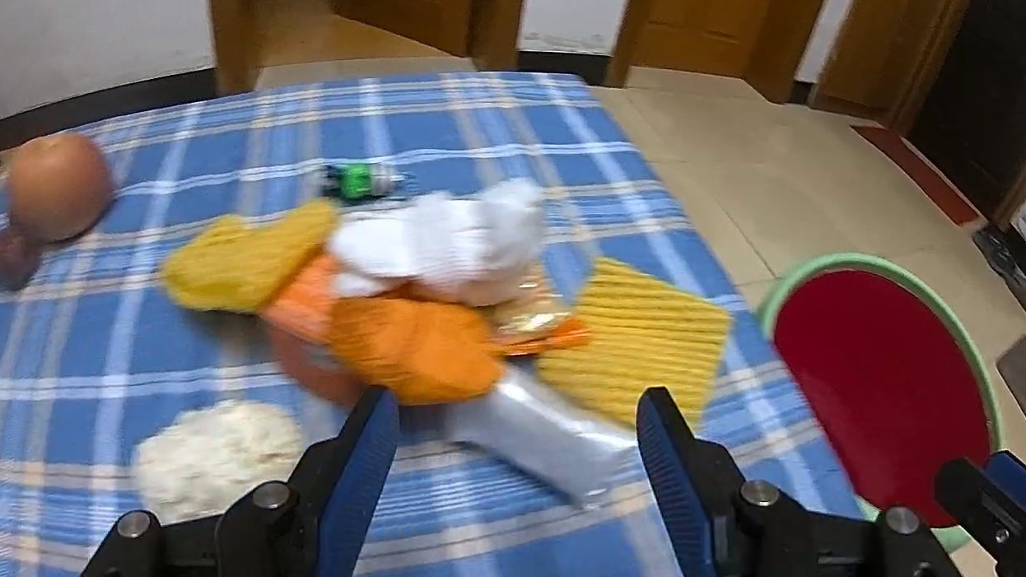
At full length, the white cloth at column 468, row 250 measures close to 8 centimetres.
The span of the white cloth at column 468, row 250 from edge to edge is 4 centimetres.
